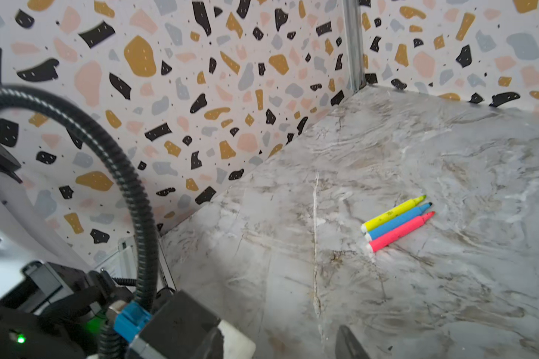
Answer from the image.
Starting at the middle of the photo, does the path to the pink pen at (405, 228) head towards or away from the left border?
away from
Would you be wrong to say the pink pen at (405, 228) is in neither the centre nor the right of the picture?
yes
